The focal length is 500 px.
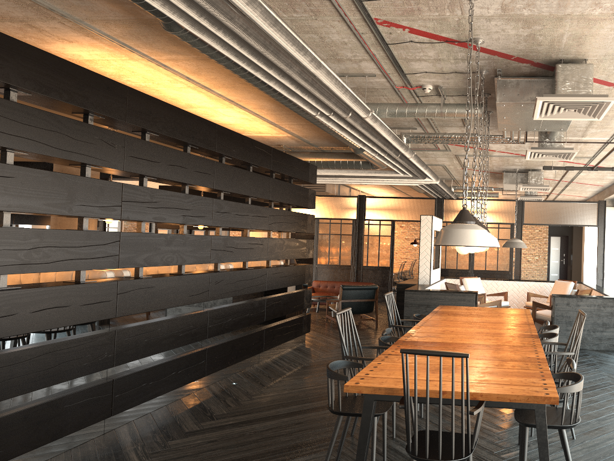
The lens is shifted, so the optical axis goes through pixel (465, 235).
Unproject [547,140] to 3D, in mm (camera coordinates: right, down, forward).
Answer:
(1004, -1156, 6091)

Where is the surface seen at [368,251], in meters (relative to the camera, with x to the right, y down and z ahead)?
(-2.62, 0.42, 13.52)

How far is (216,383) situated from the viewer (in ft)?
17.6

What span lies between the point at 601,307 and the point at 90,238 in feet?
21.4

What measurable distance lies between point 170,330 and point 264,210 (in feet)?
6.77

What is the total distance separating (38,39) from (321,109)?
224 cm

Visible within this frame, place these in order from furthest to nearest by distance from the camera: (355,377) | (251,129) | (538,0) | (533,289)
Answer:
(533,289)
(251,129)
(538,0)
(355,377)

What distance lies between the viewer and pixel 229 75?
4729 millimetres

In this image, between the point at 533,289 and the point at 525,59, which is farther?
the point at 533,289

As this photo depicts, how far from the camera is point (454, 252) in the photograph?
43.7 feet

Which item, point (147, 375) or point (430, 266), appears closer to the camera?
point (147, 375)

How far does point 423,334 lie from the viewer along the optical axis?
430 centimetres

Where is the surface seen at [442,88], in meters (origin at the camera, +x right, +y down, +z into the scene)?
(-0.22, -1.42, 4.83)

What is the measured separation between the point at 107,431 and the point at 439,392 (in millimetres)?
3148

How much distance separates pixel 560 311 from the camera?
7.86 m

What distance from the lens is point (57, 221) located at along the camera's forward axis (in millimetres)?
6521

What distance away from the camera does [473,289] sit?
1049 centimetres

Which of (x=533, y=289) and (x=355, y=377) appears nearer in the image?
(x=355, y=377)

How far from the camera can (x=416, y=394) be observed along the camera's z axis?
2537 millimetres

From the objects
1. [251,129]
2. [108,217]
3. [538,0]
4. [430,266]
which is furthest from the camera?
[430,266]

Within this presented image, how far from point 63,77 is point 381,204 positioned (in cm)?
907

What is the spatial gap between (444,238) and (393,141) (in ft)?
9.73

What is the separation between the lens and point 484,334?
440 centimetres
